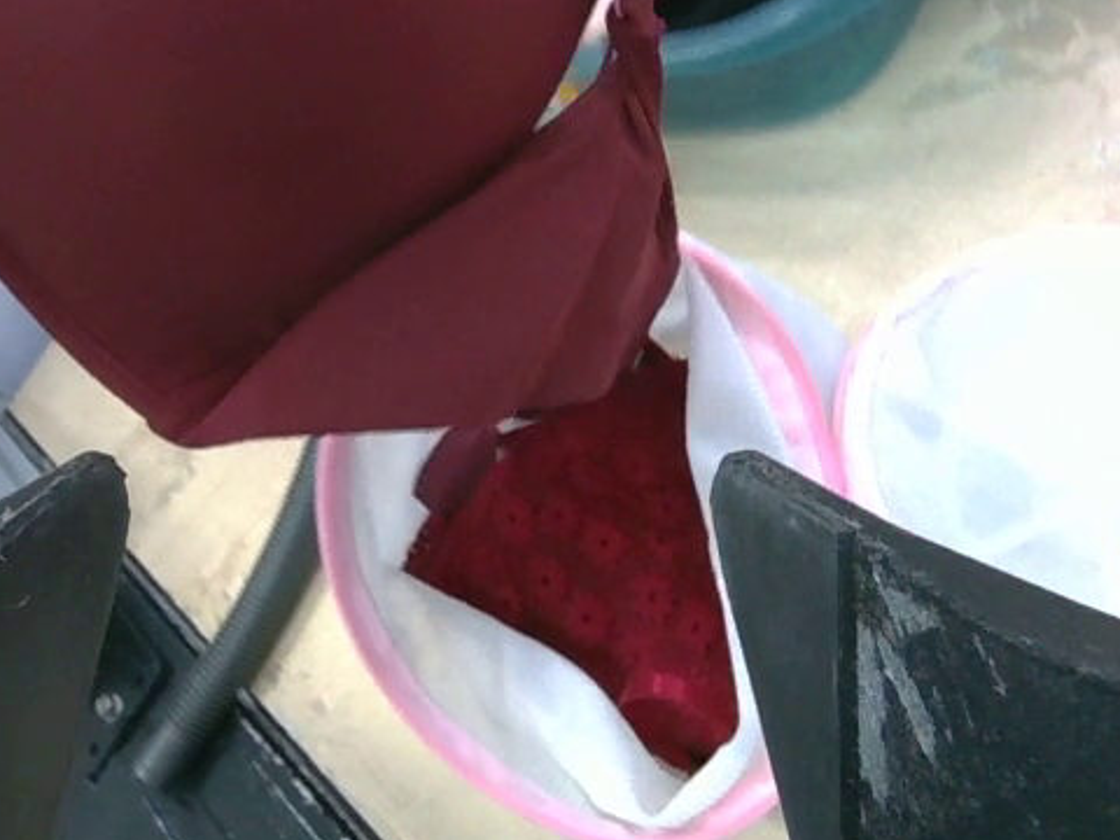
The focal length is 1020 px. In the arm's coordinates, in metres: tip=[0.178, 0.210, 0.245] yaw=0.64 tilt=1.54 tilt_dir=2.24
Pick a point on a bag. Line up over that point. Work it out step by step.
Bag: at (542, 724)
Going straight down, the gripper lands at: (896, 791)
Gap right in the picture ≈ -0.075 m
Gap up in the picture ≈ 0.015 m
Picture right, in the arm's axes = (cos(yaw), sin(yaw)) = (cos(0.64), sin(0.64)) = (0.802, 0.597)
Picture up, in the arm's axes = (-sin(yaw), cos(yaw)) = (-0.597, 0.802)
Move = gap right · picture right + gap up · picture up = -0.075 · (0.802, 0.597) + 0.015 · (-0.597, 0.802) = (-0.069, -0.033) m
Target = tip + move = (0.178, 0.210) + (-0.069, -0.033) = (0.109, 0.177) m
Distance to move = √((-0.069)² + (-0.033)²) = 0.076 m
Already lined up (within 0.02 m)? 0.076 ≥ 0.02, so no
